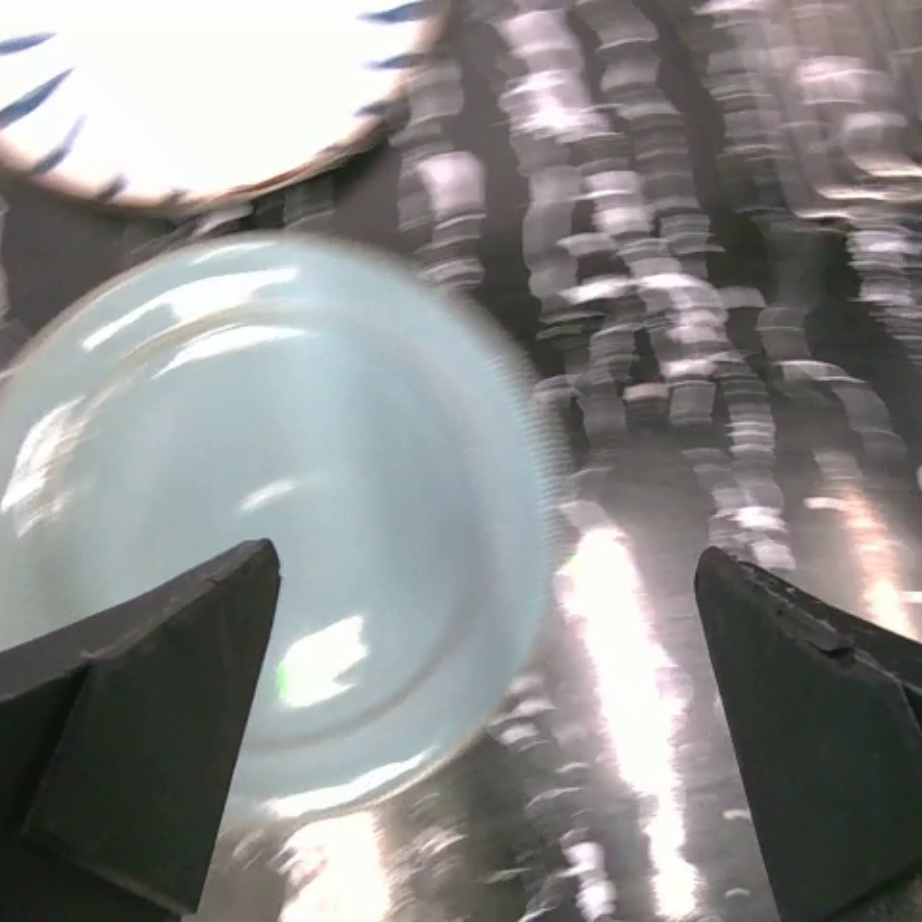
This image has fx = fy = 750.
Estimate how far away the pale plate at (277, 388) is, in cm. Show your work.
Actual size ≈ 22.3 cm
Edges: (39, 340), (510, 683)
Size in the image = √((510 − 39)² + (683 − 340)²) = 583 px
Distance from the camera = focal length × actual size ÷ size in the image = 750 × 22.3 ÷ 583 = 28.7 cm
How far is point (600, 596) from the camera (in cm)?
30.5
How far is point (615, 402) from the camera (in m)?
0.314
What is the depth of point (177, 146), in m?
0.301
